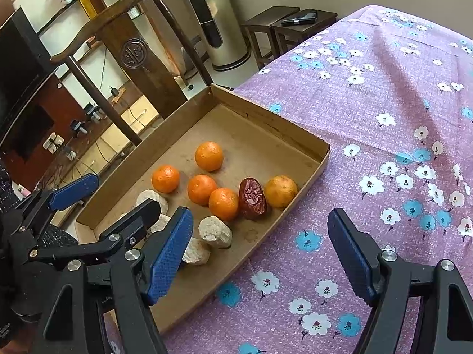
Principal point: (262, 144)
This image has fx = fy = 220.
Measured from the camera, what are the coordinates of the mandarin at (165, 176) along x right, y down, z forward? Please use millimeters.
[-111, 30, 244]
